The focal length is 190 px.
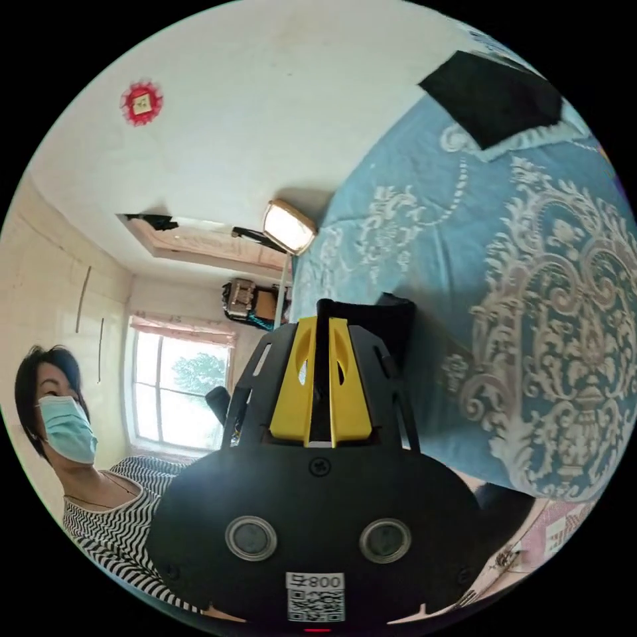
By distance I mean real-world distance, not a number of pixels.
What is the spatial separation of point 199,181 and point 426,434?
1649mm

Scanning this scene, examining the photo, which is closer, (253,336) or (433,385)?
(433,385)

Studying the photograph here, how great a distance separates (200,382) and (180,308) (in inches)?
61.52

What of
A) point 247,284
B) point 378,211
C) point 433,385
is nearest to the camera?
point 433,385

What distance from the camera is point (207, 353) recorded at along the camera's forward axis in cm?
340.0

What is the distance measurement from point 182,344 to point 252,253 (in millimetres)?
2645

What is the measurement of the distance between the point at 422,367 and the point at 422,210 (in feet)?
1.274

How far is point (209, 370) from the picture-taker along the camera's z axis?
133.94 inches

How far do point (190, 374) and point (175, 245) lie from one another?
261.5 centimetres

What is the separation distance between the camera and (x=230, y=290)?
2708mm

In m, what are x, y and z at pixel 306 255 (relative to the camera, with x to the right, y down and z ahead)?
(-0.118, -0.520, 1.336)

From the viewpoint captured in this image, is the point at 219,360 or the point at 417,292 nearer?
the point at 417,292

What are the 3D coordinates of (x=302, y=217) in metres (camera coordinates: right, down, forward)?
(-0.130, -0.731, 1.148)

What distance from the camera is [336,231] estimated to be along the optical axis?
0.879 meters

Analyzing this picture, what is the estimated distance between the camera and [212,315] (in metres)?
3.313

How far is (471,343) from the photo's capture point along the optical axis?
0.262 meters

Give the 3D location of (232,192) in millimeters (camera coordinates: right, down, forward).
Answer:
(-608, -903, 998)

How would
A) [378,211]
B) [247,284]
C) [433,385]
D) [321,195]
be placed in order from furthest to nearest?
[247,284] > [321,195] > [378,211] > [433,385]

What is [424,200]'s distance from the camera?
14.87 inches

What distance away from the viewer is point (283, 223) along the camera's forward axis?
1.246 m

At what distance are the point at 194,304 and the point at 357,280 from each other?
144.27 inches

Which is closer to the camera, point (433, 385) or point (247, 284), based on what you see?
point (433, 385)

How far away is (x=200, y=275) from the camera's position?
2743mm
